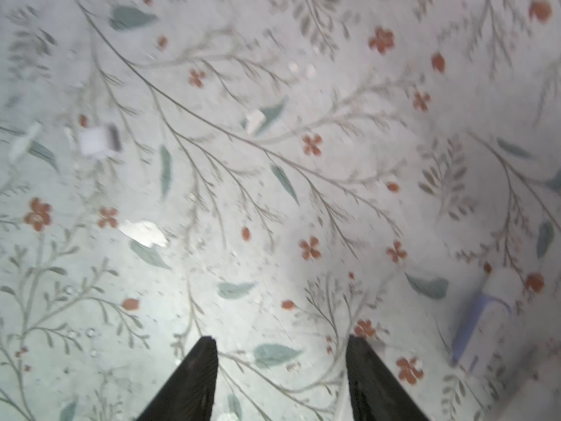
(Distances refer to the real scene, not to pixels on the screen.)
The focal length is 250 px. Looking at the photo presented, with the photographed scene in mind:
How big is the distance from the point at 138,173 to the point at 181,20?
0.10m

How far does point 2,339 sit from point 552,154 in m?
0.37

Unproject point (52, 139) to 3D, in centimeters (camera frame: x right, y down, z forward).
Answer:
(-15.2, -4.4, 16.8)

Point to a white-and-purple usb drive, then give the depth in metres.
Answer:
[486, 320], 0.149 metres

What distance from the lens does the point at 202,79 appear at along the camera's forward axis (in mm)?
168

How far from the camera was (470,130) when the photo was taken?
163 mm

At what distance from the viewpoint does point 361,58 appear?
16.7 centimetres

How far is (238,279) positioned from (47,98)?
0.17 m

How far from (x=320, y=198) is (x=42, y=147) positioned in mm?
186

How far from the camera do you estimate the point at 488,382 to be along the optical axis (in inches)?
6.16

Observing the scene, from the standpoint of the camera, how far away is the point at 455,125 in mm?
163

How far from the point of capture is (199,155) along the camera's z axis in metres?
0.17

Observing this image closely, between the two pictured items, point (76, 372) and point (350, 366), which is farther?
point (76, 372)

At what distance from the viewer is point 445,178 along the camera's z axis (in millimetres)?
162

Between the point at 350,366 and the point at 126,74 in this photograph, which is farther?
the point at 126,74

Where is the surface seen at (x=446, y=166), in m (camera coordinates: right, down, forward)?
(0.107, -0.027, 0.162)

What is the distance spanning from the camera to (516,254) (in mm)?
159

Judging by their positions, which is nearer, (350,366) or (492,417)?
(350,366)
